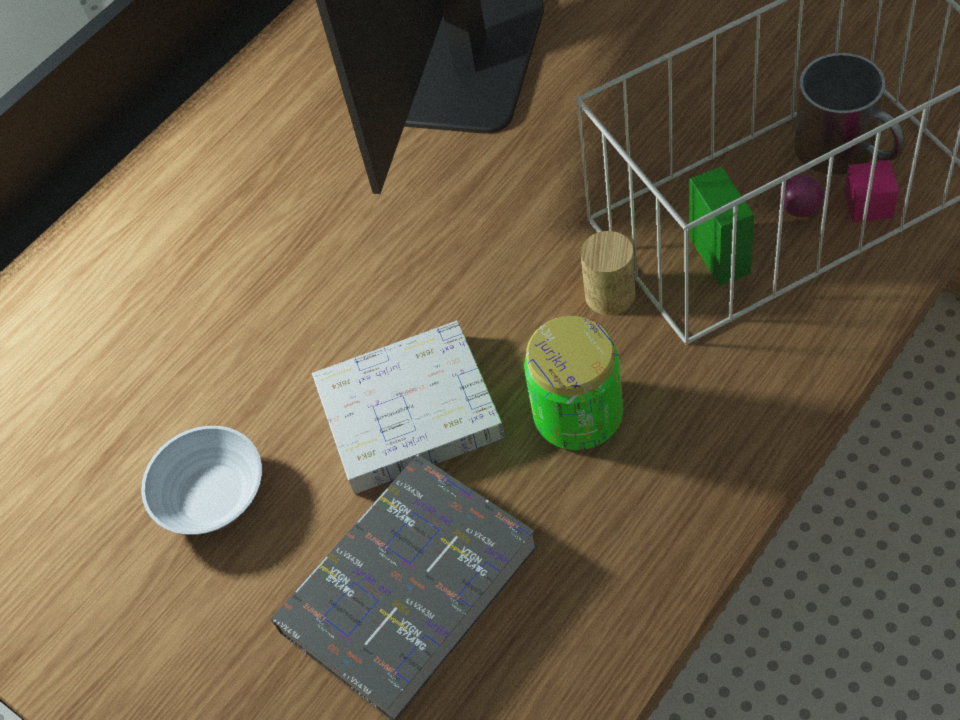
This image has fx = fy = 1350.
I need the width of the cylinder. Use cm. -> ~5 centimeters.
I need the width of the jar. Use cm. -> ~8 centimeters.
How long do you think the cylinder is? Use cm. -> ~8 centimeters.
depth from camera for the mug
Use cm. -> ~133 centimeters.
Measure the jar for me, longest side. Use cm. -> ~12 centimeters.
